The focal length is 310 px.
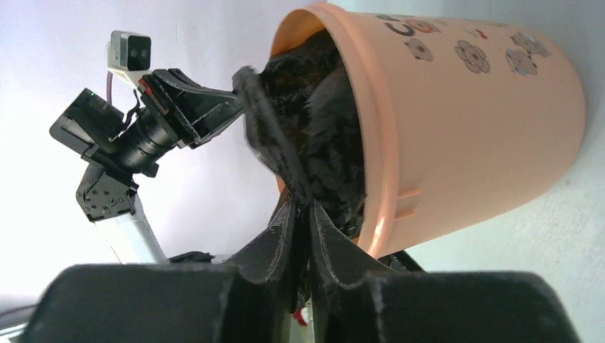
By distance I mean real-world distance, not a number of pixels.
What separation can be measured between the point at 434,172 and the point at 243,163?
2.333 feet

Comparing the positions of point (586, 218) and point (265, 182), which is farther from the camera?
point (265, 182)

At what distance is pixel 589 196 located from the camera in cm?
28.8

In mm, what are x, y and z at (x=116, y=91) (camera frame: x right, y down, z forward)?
(-416, -178, 673)

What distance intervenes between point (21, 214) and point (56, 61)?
14.51 inches

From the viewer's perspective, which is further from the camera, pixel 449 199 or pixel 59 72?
pixel 59 72

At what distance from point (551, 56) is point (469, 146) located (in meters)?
0.139

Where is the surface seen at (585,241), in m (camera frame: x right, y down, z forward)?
(0.274, 0.069, 0.298)

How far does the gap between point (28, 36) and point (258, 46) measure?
44.7cm

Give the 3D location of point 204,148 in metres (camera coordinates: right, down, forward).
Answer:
(-0.263, -0.059, 0.802)

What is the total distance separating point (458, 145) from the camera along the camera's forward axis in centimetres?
20.5

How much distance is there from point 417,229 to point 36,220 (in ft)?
2.880

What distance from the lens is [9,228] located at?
70.6 cm

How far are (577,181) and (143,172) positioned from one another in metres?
0.514

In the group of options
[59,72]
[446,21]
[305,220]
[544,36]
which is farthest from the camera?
[59,72]

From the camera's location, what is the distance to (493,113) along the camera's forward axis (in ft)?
0.715

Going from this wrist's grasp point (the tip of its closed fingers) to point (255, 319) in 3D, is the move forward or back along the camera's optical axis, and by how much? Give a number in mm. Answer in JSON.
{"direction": "back", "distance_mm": 113}

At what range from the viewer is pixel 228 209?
2.974 feet

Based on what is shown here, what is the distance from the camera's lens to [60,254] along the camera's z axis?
77.6 cm

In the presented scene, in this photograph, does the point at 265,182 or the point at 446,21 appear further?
the point at 265,182

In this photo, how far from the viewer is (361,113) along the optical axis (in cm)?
17.8

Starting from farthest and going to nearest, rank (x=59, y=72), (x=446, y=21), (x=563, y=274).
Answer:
(x=59, y=72) → (x=563, y=274) → (x=446, y=21)

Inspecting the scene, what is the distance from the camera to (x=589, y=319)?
12.04 inches

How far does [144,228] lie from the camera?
1.536 ft

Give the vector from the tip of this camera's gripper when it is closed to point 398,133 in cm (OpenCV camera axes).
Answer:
(5.7, -4.0, 3.3)

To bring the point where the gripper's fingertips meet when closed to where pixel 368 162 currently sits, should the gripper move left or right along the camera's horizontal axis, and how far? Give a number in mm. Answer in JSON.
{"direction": "right", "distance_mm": 39}

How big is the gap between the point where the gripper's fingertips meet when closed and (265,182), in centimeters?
77.5
